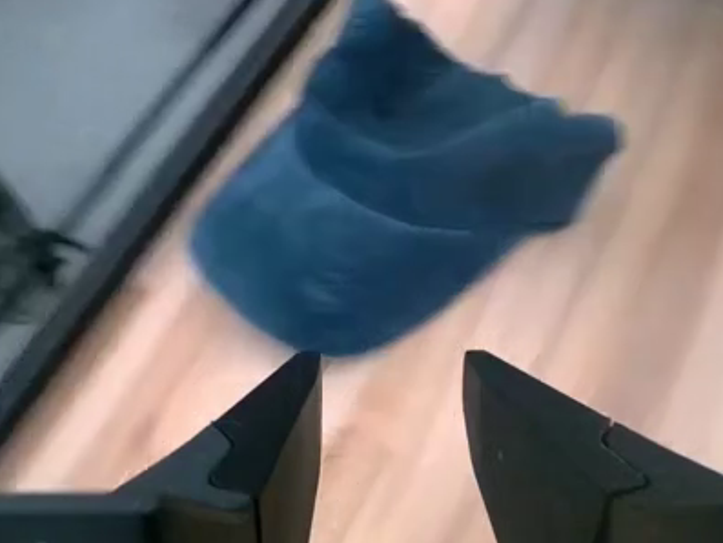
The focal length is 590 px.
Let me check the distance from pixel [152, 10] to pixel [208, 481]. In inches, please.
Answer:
About 88.5 in.
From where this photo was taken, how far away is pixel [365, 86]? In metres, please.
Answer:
About 0.313 m.
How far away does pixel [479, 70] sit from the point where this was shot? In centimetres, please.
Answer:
About 35.6 cm.
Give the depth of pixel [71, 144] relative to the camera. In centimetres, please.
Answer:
About 174.7 cm.
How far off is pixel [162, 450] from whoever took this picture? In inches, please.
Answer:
About 11.2 in.
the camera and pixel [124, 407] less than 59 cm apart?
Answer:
Yes.
